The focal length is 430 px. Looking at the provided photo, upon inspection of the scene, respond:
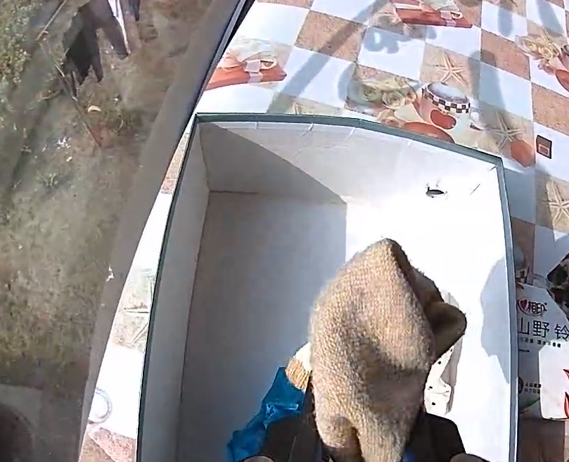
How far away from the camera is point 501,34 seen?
1.462 ft

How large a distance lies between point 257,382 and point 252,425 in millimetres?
45

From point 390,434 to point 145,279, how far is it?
0.898ft

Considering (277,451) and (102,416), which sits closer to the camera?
(277,451)

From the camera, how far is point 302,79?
1.302ft

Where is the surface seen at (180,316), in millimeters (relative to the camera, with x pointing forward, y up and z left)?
(278, -55, 70)

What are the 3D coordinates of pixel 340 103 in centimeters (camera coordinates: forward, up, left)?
(38.8, 12.0, -4.9)

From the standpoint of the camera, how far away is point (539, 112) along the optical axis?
0.402 m

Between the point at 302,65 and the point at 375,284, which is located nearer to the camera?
the point at 375,284

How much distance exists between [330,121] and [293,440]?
8.53 inches

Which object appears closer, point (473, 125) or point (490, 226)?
point (490, 226)

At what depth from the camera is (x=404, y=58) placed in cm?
41.5

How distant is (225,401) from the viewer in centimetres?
28.8

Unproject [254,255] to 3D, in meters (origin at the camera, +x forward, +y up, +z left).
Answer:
(0.328, -0.018, 0.023)

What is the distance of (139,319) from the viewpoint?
1.011 feet

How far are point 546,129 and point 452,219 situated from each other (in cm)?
17.9

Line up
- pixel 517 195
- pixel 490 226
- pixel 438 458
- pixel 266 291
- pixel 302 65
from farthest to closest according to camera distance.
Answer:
pixel 302 65 > pixel 517 195 > pixel 266 291 > pixel 490 226 > pixel 438 458

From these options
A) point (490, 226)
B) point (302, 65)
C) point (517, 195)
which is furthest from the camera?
point (302, 65)

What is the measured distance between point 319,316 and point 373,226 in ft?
0.851

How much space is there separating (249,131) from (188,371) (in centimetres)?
17.1

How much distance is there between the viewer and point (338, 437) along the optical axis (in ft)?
0.265

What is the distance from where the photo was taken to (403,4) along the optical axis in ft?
1.475

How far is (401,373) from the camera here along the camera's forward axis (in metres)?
0.085
